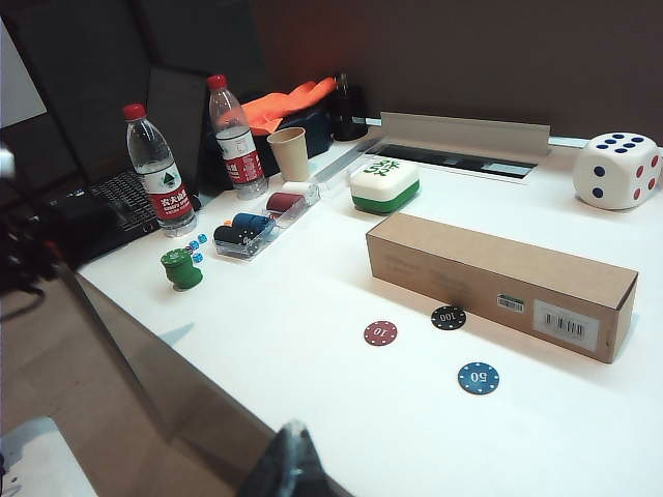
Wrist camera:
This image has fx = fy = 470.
<question>Say someone nudges the rectangular box at (570,300) straight away from the middle of the picture. Would it slide right or left?</question>
<answer>right</answer>
<question>Should the camera swing right or left to carry the blue chip at (478,377) away from the centre of the view?</question>
<answer>left</answer>
<question>Which side of the blue chip at (478,377) do I nudge, left or right, so it ends up farther from the middle of the image?</question>
<answer>left</answer>
<question>If you cut the picture in two and binned the half with the rectangular box at (570,300), which half, left or right, did you bin?</question>
<answer>right</answer>
